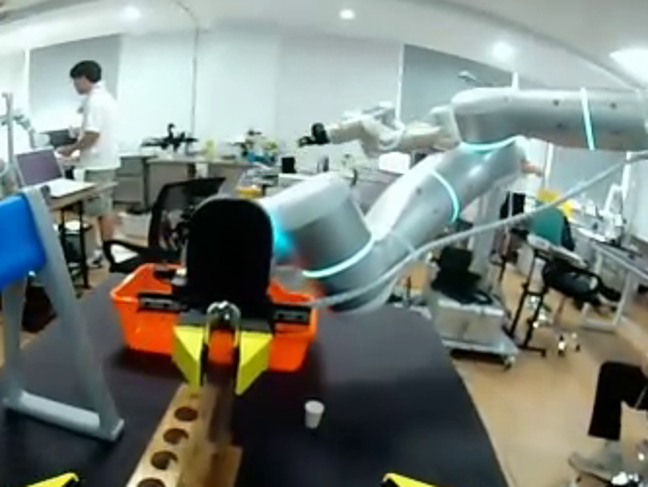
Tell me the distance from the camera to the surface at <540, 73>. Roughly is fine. By my estimate, the surface at <540, 73> is 4.6 meters from the camera.
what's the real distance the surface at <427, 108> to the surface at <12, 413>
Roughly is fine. distance from the surface at <427, 108> to the surface at <12, 413> is roughly 5.5 meters
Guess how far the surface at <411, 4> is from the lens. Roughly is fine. Measured from the camera, the surface at <411, 4> is 3.5 meters away.
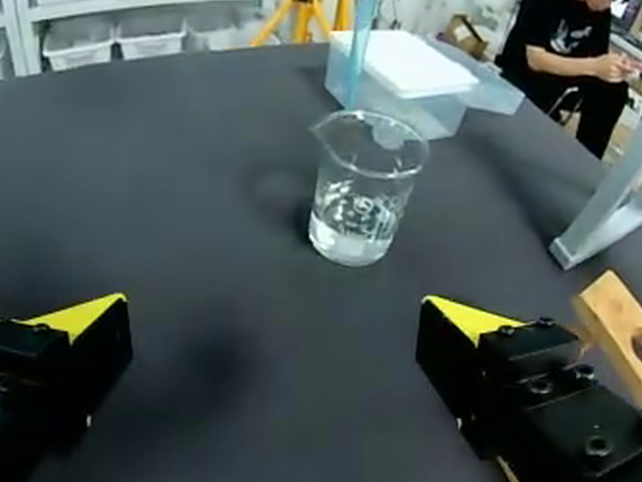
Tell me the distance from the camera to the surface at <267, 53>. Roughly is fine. By my estimate, the surface at <267, 53> is 0.5 meters from the camera.
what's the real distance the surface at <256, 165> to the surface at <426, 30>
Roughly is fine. distance from the surface at <256, 165> to the surface at <426, 30> is roughly 2.6 meters
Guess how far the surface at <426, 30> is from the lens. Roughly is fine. Measured from the camera, the surface at <426, 30> is 2.4 meters away.
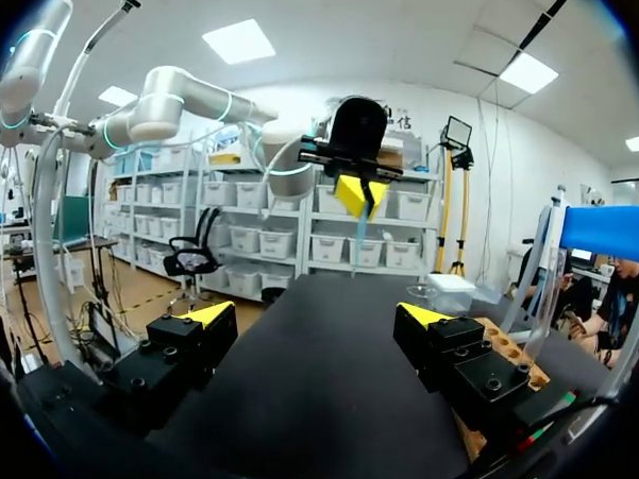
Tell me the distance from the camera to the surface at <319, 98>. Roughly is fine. By my estimate, the surface at <319, 98> is 2.3 meters from the camera.
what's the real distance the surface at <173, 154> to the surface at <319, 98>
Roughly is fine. distance from the surface at <173, 154> to the surface at <319, 98> is roughly 1.8 meters
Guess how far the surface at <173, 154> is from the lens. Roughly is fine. Measured from the camera, the surface at <173, 154> is 2.1 meters away.
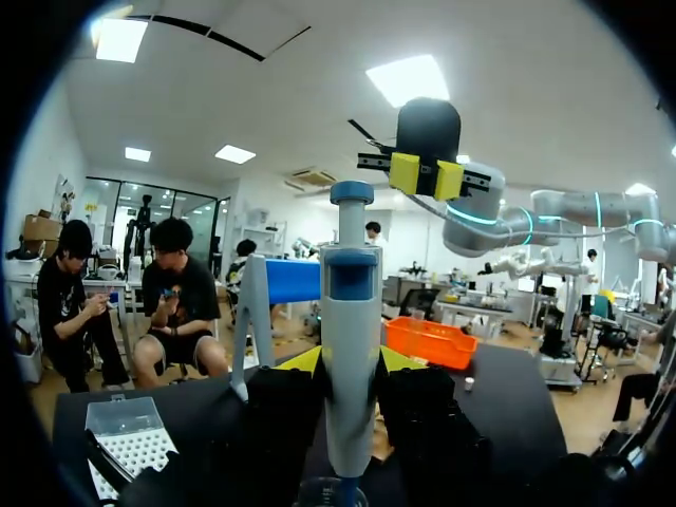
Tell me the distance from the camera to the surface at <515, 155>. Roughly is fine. By my estimate, the surface at <515, 155> is 2.1 meters from the camera.
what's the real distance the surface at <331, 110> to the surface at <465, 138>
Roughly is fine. distance from the surface at <331, 110> to the surface at <465, 138> is roughly 1.6 meters
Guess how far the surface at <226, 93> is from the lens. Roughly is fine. Measured from the camera, the surface at <226, 93> is 1.6 meters away.
